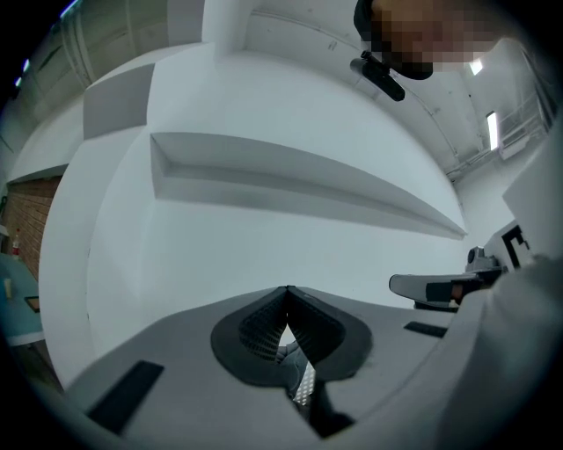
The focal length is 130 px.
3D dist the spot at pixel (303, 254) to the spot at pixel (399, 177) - 63.5 cm
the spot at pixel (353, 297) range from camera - 44.6 cm
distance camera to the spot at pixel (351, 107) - 54.6 cm
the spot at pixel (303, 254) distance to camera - 43.7 cm
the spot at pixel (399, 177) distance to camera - 53.0 cm
